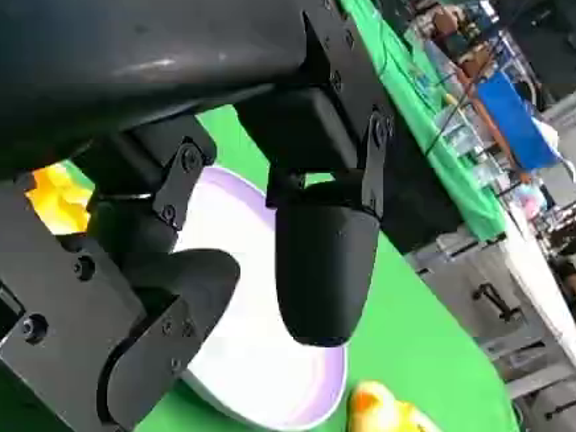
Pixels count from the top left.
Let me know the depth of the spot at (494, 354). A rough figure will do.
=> That's 1.24m.
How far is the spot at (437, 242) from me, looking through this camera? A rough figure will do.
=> Looks like 1.09m.
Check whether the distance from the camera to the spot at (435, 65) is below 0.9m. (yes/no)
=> No
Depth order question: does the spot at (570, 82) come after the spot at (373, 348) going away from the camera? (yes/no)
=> Yes
